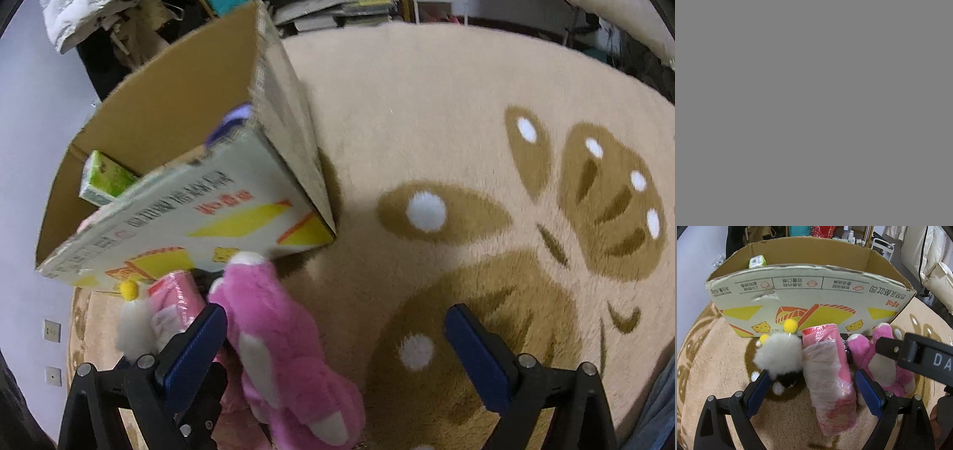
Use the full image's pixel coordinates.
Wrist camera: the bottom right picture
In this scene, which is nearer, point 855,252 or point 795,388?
point 795,388

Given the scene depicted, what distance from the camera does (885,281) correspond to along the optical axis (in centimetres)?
7.9

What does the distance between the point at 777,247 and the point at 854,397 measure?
0.261 m

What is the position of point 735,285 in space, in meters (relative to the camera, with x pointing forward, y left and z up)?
(0.072, 0.069, 0.046)

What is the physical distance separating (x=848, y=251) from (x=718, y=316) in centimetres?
31.0

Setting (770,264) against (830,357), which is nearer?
(830,357)

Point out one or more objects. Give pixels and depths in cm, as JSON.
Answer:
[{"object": "cardboard box", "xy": [808, 289], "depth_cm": 9.0}, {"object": "pink plush", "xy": [881, 366], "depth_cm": 10.8}, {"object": "white fluffy toy", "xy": [779, 355], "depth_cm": 10.5}]

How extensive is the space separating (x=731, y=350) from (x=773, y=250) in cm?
19.0

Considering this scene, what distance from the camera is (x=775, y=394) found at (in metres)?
0.126

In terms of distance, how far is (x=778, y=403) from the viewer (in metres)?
0.120

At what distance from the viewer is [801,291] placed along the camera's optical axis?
0.298ft

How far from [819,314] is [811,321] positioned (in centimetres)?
1.6

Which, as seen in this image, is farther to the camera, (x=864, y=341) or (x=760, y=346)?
(x=760, y=346)

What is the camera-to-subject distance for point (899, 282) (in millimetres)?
112

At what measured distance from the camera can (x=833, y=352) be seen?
0.389ft

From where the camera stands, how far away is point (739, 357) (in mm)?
140

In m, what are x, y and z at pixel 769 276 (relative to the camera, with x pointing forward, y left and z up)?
(0.073, 0.034, 0.047)

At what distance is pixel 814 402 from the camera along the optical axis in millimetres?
107
